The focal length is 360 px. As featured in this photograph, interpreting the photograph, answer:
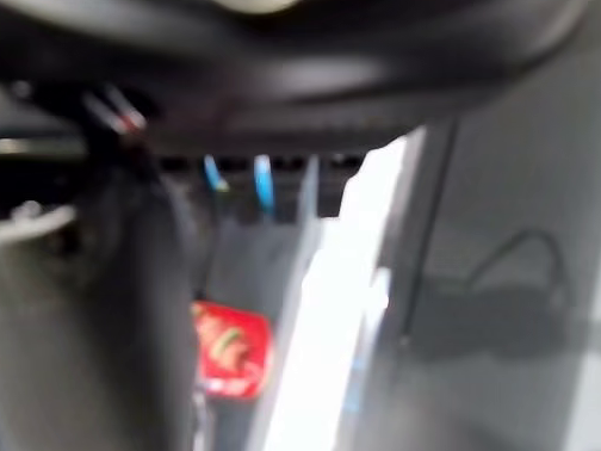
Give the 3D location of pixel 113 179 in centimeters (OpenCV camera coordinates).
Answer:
(-3.1, -0.8, 5.9)

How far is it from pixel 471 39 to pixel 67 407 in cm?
8.6

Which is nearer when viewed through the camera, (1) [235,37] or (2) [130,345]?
(1) [235,37]

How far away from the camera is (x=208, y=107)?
5.5 cm

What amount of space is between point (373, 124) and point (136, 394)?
2.65 inches

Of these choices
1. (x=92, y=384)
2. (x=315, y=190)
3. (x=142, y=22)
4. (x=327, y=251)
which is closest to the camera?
(x=142, y=22)

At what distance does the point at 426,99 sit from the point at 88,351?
6.8 centimetres

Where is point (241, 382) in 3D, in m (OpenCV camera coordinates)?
(-0.042, 0.110, 0.252)

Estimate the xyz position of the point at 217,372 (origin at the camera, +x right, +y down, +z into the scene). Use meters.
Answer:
(-0.058, 0.102, 0.248)

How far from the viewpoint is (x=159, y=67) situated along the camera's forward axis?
4.7 cm

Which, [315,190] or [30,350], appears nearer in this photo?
[30,350]

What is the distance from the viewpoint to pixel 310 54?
0.153ft

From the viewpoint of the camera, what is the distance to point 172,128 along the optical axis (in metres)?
0.063

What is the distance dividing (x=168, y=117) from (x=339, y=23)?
0.103ft

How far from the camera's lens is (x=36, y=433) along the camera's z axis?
6.4 cm

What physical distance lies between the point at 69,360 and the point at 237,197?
73 millimetres

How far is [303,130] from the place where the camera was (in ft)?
0.211

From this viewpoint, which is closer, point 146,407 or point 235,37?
point 235,37

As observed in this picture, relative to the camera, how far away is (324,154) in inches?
3.09

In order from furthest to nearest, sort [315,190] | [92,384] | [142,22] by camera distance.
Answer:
[315,190] > [92,384] > [142,22]

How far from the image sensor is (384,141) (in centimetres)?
7.2

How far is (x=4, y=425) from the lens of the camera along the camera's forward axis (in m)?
0.064
